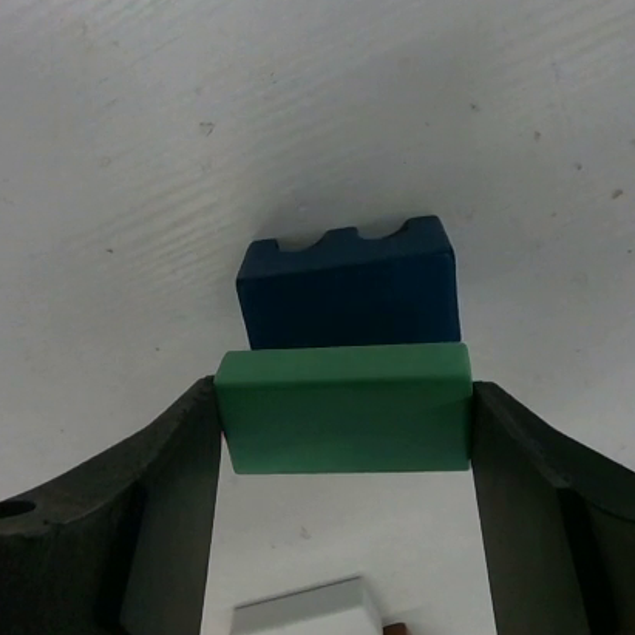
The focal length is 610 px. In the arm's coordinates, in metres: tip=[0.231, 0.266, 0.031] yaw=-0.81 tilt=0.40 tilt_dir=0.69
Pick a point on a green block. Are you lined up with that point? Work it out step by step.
Green block: pixel (356, 408)
Going straight down, the gripper lands at: (351, 371)
Gap right in the picture ~ 0.001 m
Gap up in the picture ~ 0.004 m
Picture right, in the arm's axes = (cos(yaw), sin(yaw)) = (cos(-0.81), sin(-0.81)) = (0.689, -0.724)
Picture up, in the arm's axes = (-sin(yaw), cos(yaw)) = (0.724, 0.689)
Move = gap right * picture right + gap up * picture up = 0.001 * (0.689, -0.724) + 0.004 * (0.724, 0.689) = (0.004, 0.002) m
Target = tip + move = (0.231, 0.266) + (0.004, 0.002) = (0.235, 0.268) m
Distance to move = sqrt(0.004**2 + 0.002**2) = 0.004 m
Lined up (within 0.02 m)? 0.004 < 0.02, so yes
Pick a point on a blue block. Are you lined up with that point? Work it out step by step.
Blue block: pixel (353, 289)
Going straight down, the gripper lands at: (351, 371)
Gap right in the picture ~ 0.000 m
Gap up in the picture ~ 0.013 m
Picture right, in the arm's axes = (cos(yaw), sin(yaw)) = (cos(-0.81), sin(-0.81)) = (0.689, -0.724)
Picture up, in the arm's axes = (-sin(yaw), cos(yaw)) = (0.724, 0.689)
Move = gap right * picture right + gap up * picture up = 0.000 * (0.689, -0.724) + 0.013 * (0.724, 0.689) = (0.009, 0.009) m
Target = tip + move = (0.231, 0.266) + (0.009, 0.009) = (0.240, 0.275) m
Distance to move = sqrt(0.009**2 + 0.009**2) = 0.013 m
Lined up (within 0.02 m)? 0.013 < 0.02, so yes
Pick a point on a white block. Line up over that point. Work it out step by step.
White block: pixel (332, 621)
Going straight down, the gripper lands at: (351, 371)
Gap right in the picture ~ -0.009 m
Gap up in the picture ~ -0.159 m
Picture right, in the arm's axes = (cos(yaw), sin(yaw)) = (cos(-0.81), sin(-0.81)) = (0.689, -0.724)
Picture up, in the arm's axes = (-sin(yaw), cos(yaw)) = (0.724, 0.689)
Move = gap right * picture right + gap up * picture up = -0.009 * (0.689, -0.724) + (-0.159) * (0.724, 0.689) = (-0.121, -0.103) m
Target = tip + move = (0.231, 0.266) + (-0.121, -0.103) = (0.110, 0.163) m
Distance to move = sqrt((-0.121)**2 + (-0.103)**2) = 0.159 m
Lined up to begin with (within 0.02 m)? 0.159 >= 0.02, so no
